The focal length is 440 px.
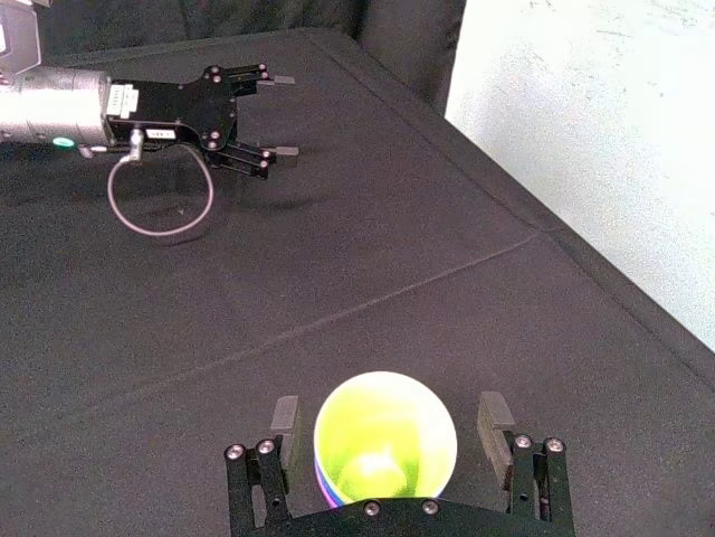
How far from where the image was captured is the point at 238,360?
0.332 metres

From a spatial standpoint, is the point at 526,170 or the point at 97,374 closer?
the point at 97,374

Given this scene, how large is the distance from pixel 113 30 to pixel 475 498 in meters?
0.775

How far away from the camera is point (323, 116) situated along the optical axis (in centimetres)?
57.7

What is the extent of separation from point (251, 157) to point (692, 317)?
651mm

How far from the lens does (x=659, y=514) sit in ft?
0.913

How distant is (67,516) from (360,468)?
0.573 feet

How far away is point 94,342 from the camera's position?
1.092 feet

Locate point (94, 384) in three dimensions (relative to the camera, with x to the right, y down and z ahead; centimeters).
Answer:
(-19.1, 7.7, 31.1)

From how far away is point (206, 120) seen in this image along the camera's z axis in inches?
13.85

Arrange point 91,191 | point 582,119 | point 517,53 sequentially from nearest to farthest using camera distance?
1. point 91,191
2. point 582,119
3. point 517,53

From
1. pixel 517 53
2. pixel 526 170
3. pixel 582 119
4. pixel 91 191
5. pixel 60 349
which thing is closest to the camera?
pixel 60 349

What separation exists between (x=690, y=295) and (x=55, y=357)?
76.0 cm

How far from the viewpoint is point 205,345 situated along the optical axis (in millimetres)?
339

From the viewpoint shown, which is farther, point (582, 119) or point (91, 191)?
point (582, 119)

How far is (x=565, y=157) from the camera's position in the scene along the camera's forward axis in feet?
2.469

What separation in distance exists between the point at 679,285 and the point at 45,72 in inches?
30.70

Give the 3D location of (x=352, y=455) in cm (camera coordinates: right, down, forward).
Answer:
(-0.6, 10.4, 25.3)

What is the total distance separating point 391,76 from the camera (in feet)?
2.197

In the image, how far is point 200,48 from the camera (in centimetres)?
68.7

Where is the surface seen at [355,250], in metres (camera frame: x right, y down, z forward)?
(-0.006, -0.024, 0.418)

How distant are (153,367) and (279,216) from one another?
188 millimetres

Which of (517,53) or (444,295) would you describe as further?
(517,53)
